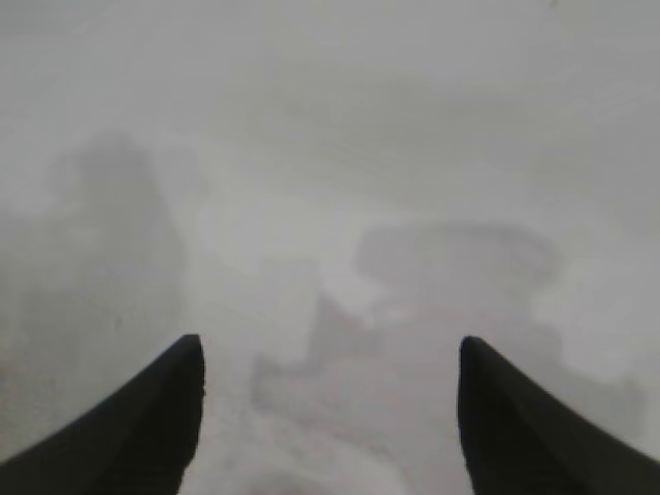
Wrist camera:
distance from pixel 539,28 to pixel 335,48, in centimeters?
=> About 9.5 centimeters, straight-line.
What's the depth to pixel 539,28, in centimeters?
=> It's roughly 24.1 centimeters from the lens.
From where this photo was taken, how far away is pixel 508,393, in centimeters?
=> 9.4 centimeters from the camera.
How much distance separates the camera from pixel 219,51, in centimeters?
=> 27.8 centimeters.
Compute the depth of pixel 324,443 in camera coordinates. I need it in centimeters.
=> Looks like 23.0 centimeters.
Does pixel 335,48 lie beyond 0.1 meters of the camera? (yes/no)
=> yes
